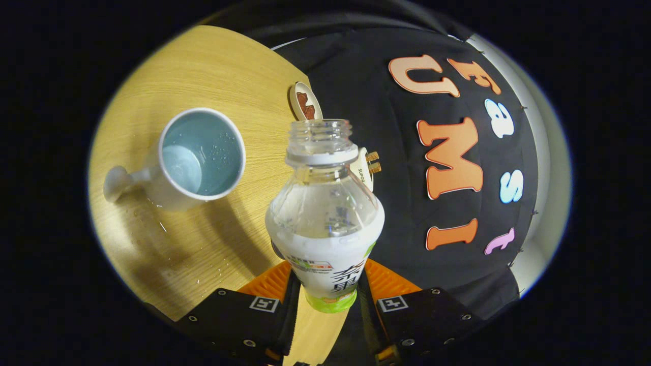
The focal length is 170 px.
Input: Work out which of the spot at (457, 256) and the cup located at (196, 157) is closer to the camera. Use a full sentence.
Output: Comparing the spot at (457, 256) and the cup located at (196, 157), the smaller distance from the camera belongs to the cup located at (196, 157).
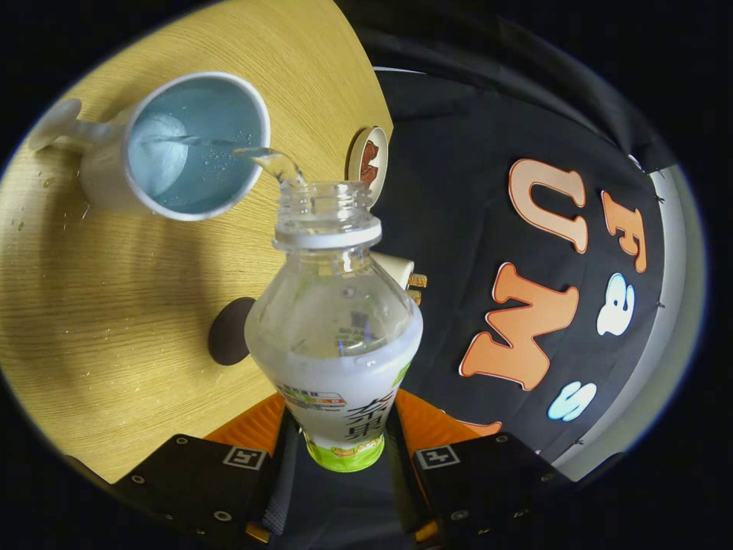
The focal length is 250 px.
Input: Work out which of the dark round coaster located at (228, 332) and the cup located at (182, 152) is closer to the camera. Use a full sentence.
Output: Comparing the dark round coaster located at (228, 332) and the cup located at (182, 152), the smaller distance from the camera belongs to the cup.
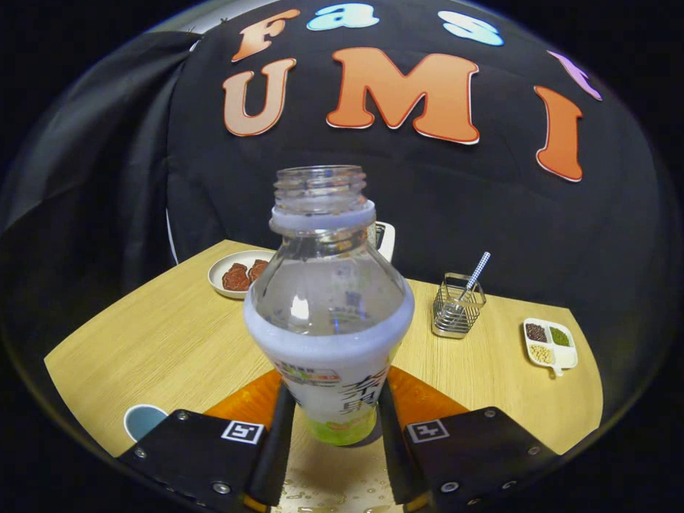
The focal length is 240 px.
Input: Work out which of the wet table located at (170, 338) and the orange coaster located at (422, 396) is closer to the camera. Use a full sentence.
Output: Comparing the wet table located at (170, 338) and the orange coaster located at (422, 396), the smaller distance from the camera belongs to the orange coaster.
